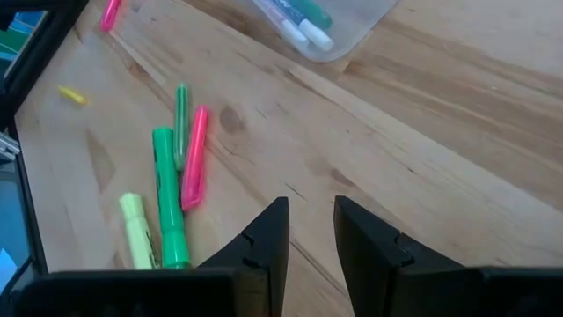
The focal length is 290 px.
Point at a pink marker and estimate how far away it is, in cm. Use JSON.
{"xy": [192, 181], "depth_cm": 21.8}
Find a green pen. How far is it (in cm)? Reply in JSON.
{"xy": [182, 93], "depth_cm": 25.8}
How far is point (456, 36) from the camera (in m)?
0.16
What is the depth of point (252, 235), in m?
0.07
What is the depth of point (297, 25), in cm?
20.5
